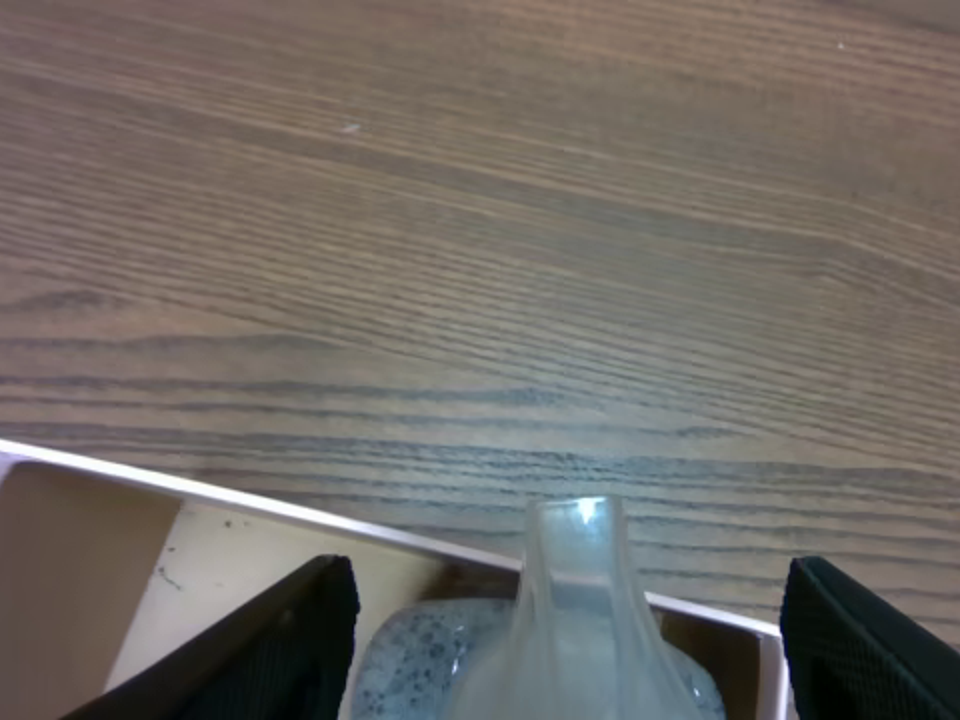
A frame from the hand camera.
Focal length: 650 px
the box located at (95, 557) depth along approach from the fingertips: 7.5 cm
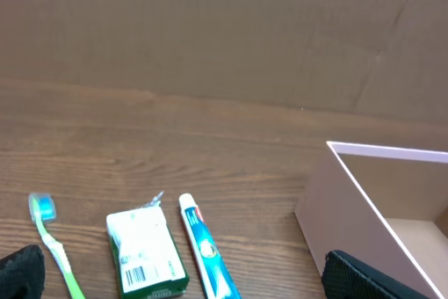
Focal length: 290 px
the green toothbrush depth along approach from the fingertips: 17.9 cm
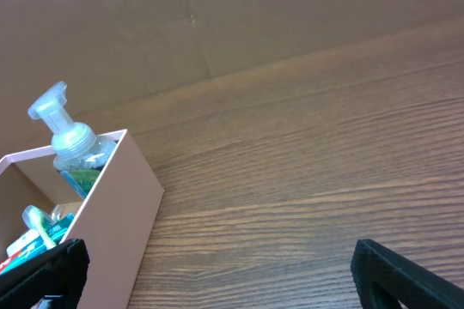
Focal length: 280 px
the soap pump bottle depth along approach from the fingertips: 18.9 cm
